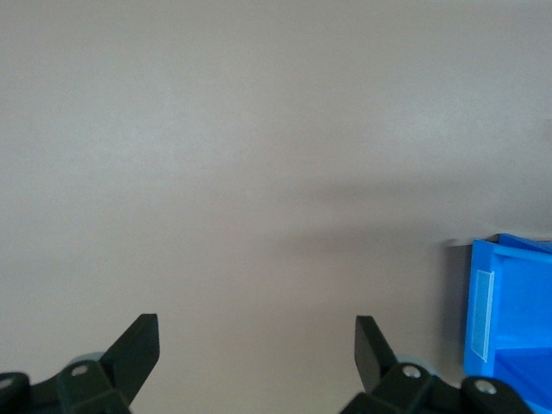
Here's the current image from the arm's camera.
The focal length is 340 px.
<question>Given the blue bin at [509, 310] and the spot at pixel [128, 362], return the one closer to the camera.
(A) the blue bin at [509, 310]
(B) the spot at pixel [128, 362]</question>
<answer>(B) the spot at pixel [128, 362]</answer>
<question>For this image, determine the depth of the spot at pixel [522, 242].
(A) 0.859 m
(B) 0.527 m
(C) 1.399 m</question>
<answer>(B) 0.527 m</answer>
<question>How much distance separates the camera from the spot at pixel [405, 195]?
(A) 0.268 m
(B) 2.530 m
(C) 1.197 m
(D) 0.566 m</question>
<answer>(D) 0.566 m</answer>
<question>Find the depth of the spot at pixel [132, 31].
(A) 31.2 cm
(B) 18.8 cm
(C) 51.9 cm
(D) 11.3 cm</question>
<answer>(C) 51.9 cm</answer>
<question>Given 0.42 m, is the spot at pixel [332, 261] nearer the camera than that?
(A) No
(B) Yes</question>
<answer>(A) No</answer>
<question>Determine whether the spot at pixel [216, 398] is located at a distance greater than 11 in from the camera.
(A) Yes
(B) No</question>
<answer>(A) Yes</answer>
